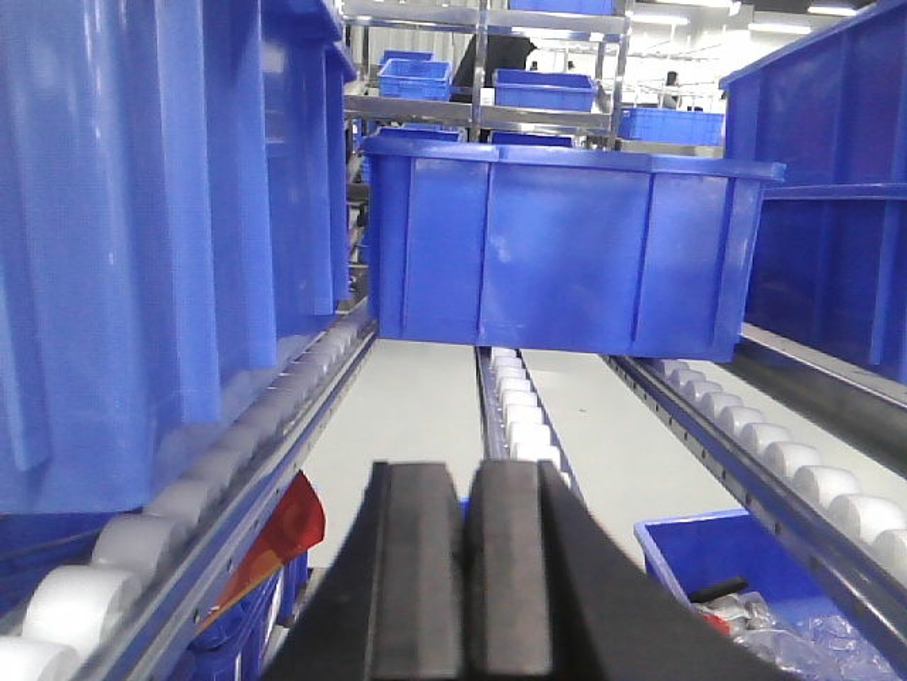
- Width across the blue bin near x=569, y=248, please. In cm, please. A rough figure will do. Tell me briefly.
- The blue bin near x=569, y=248 has a width of 17 cm.
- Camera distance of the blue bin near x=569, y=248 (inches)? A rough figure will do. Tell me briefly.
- Measured from the camera, the blue bin near x=569, y=248 is 24 in away.
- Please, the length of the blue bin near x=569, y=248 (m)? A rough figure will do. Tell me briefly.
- Measured along its longest side, the blue bin near x=569, y=248 is about 0.33 m.
